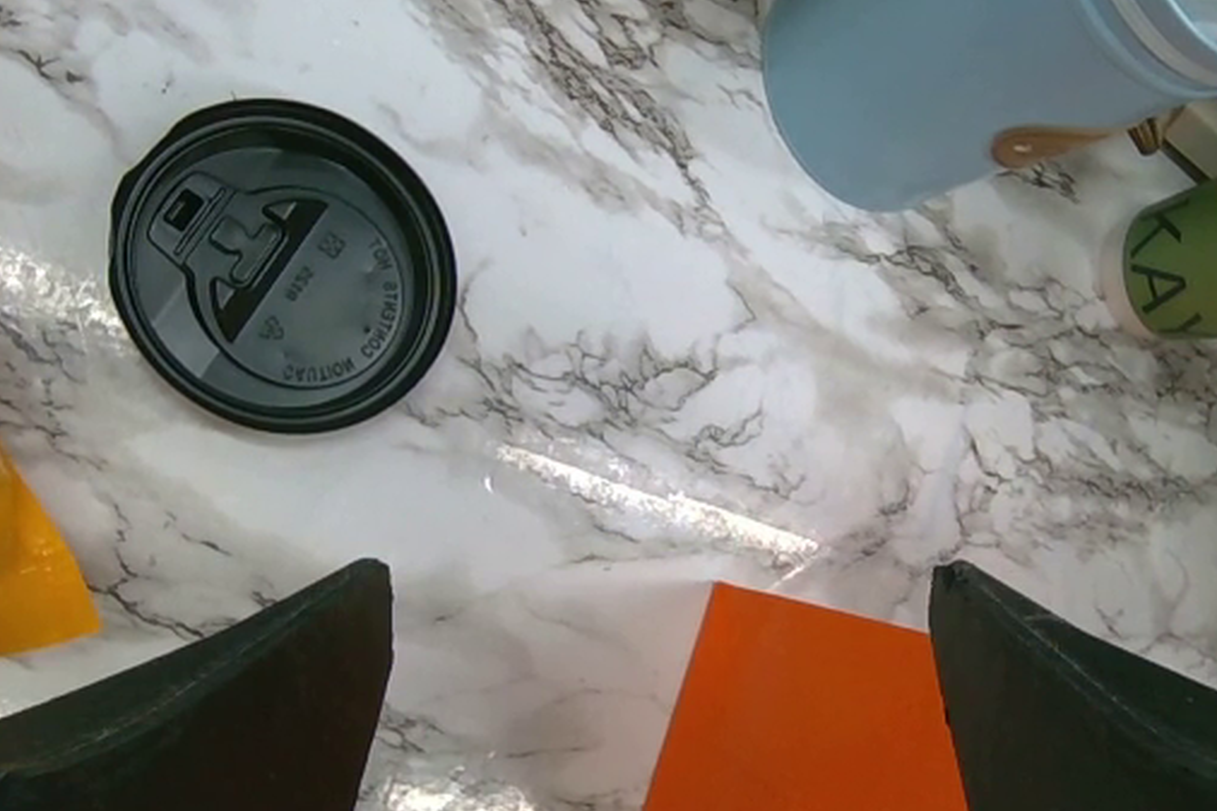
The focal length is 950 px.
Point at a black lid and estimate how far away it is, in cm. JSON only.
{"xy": [280, 244], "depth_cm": 27.2}
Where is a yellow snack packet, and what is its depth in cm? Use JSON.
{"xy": [8, 593], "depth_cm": 22.2}
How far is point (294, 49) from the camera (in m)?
0.283
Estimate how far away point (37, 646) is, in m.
0.219
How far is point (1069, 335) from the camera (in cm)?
43.9
